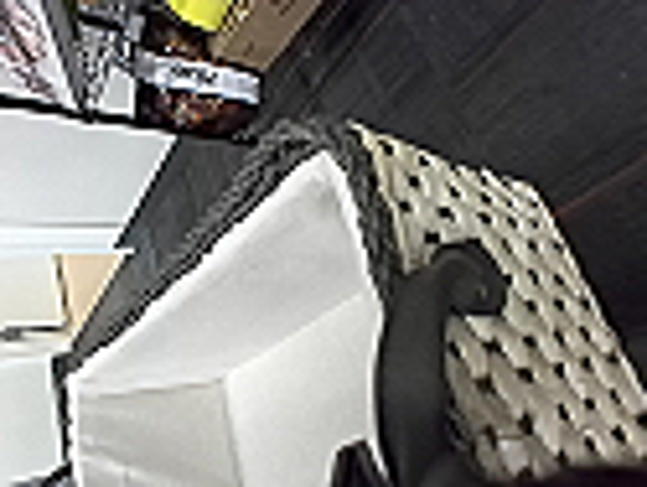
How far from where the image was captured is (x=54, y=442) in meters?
2.795

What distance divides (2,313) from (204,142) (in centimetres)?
205.7

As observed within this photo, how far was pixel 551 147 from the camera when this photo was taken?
31.75 inches

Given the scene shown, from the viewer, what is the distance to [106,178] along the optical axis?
1.697 m

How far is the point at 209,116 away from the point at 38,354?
2.574 meters

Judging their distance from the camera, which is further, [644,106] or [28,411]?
[28,411]

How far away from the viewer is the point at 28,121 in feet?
4.463

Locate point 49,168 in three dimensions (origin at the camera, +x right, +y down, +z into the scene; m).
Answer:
(-0.951, -0.260, 1.542)

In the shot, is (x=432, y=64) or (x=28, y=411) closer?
(x=432, y=64)

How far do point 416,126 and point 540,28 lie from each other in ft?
0.968

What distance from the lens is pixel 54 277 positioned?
120.53 inches

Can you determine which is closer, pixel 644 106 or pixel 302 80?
pixel 644 106

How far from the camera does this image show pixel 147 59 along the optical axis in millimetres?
952

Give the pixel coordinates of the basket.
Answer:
(515,287)

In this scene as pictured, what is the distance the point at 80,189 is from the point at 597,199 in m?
1.664

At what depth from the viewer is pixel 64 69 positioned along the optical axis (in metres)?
0.821

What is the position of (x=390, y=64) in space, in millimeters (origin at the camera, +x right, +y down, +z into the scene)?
(156, -416, 1060)

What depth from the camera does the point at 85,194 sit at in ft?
5.638
